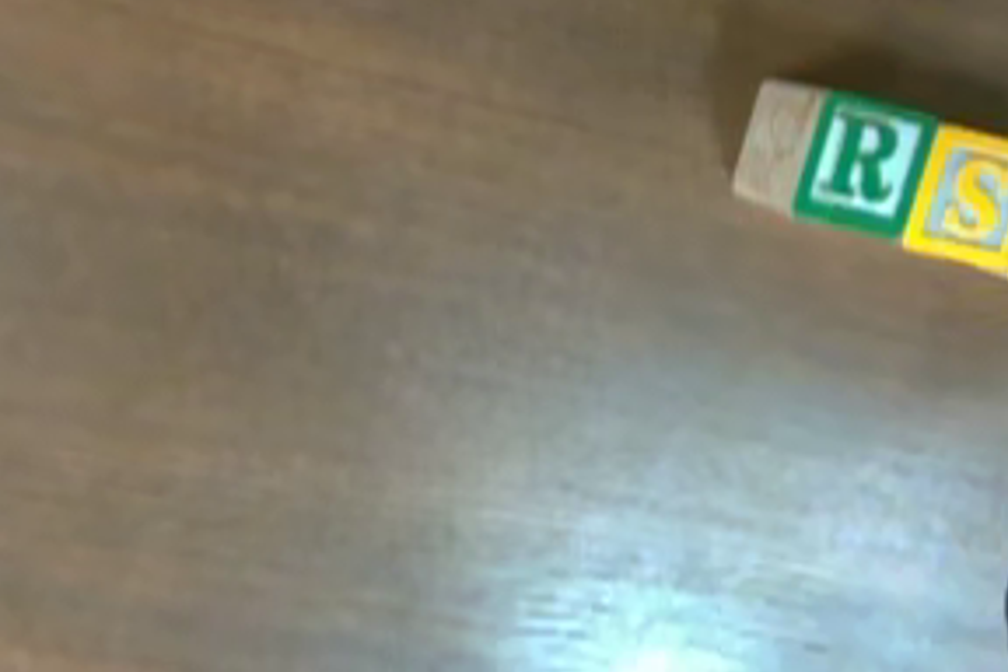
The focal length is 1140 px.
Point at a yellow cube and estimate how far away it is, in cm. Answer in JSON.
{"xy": [971, 218], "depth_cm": 26.7}
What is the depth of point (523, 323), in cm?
29.0
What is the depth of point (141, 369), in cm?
27.8
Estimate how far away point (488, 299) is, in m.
0.29
